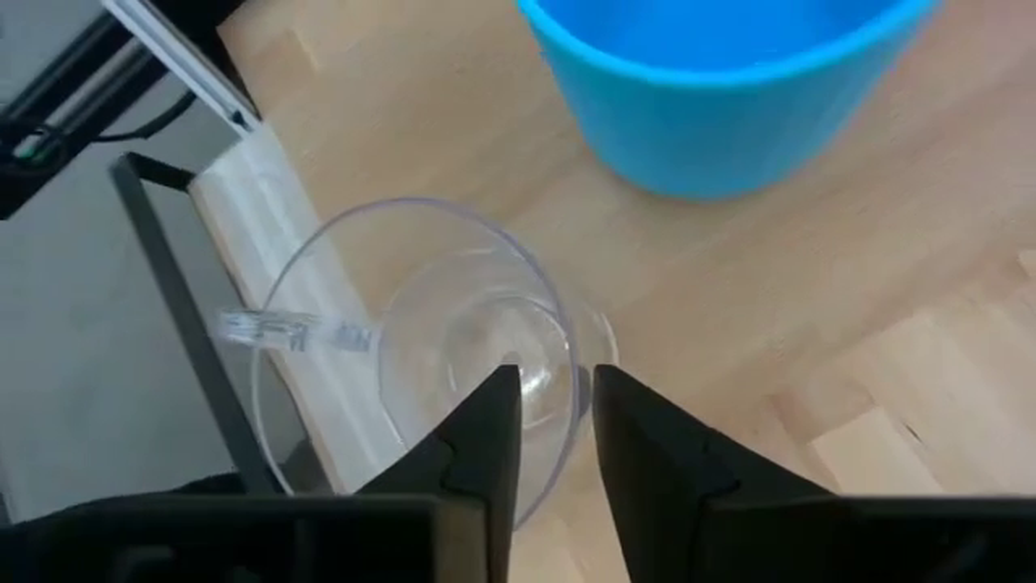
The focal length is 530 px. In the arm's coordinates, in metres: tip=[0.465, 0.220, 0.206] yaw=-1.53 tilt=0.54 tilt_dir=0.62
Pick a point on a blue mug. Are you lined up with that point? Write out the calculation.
Blue mug: at (714, 86)
Spot straight below the gripper: (608, 368)
Gap right in the image ≈ 0.030 m
Gap up in the image ≈ 0.052 m
Image right, in the arm's axes = (cos(yaw), sin(yaw)) = (cos(-1.53), sin(-1.53)) = (0.041, -0.999)
Image up, in the arm's axes = (-sin(yaw), cos(yaw)) = (0.999, 0.041)
Move = gap right * image right + gap up * image up = 0.030 * (0.041, -0.999) + 0.052 * (0.999, 0.041) = (0.053, -0.028) m
Target = tip + move = (0.465, 0.220) + (0.053, -0.028) = (0.518, 0.192) m
Distance to move = sqrt(0.053^2 + (-0.028)^2) = 0.060 m
Lined up (within 0.02 m)? 0.060 >= 0.02, so no
